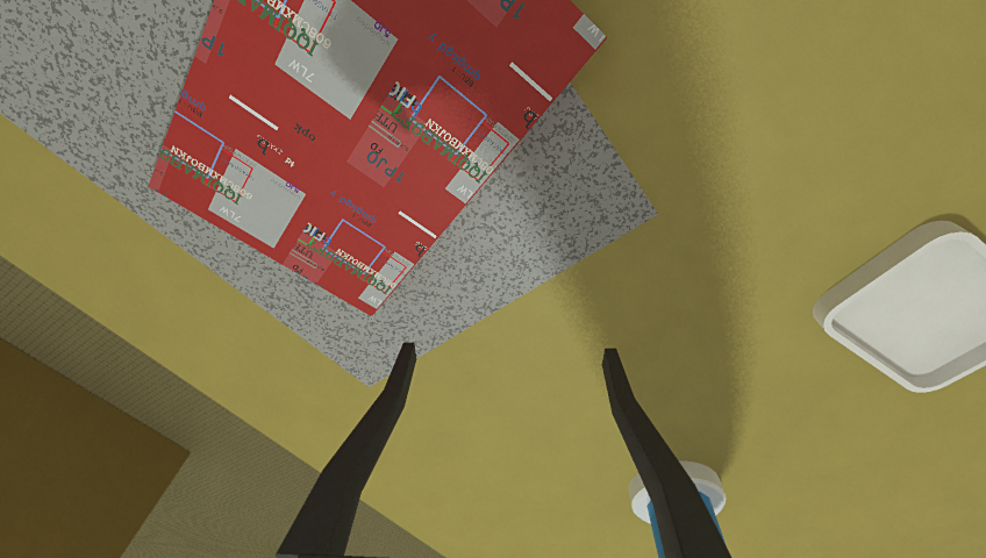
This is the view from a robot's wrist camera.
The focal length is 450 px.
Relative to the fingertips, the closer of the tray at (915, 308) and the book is the book.
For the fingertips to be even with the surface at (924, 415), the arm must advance 13.8 centimetres.
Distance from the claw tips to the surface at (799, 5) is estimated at 22.4 centimetres.
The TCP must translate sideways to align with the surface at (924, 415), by 35.6 centimetres right.
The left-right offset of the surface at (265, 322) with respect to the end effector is 19.5 centimetres left.
